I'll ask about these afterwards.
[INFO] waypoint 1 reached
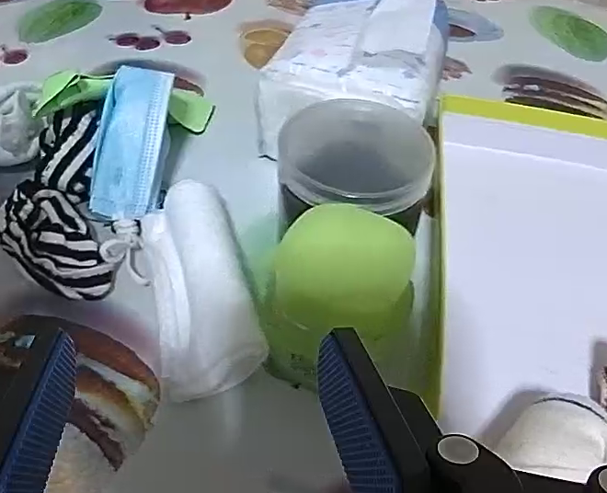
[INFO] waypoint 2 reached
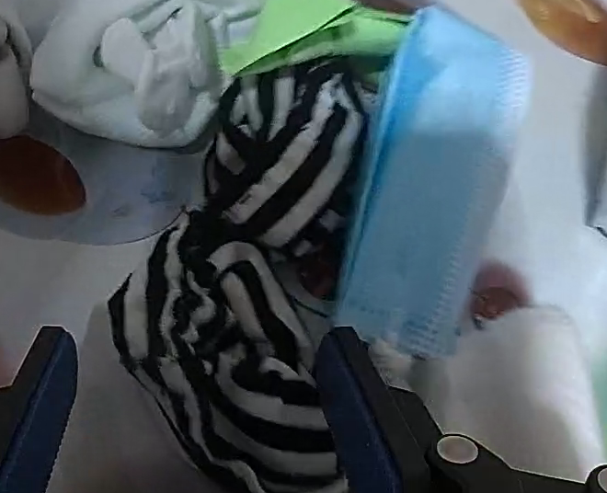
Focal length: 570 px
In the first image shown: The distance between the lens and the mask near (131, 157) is 10.7 in.
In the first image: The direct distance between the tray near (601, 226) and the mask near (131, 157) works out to 10.4 in.
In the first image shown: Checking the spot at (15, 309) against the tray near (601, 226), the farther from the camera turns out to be the tray near (601, 226).
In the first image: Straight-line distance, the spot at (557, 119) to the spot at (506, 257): 4.0 in.
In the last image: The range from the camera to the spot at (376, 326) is 5.2 in.
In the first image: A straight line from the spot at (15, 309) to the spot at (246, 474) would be 5.3 in long.
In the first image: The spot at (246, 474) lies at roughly 8.0 in from the camera.
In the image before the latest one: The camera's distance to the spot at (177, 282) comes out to 9.3 in.
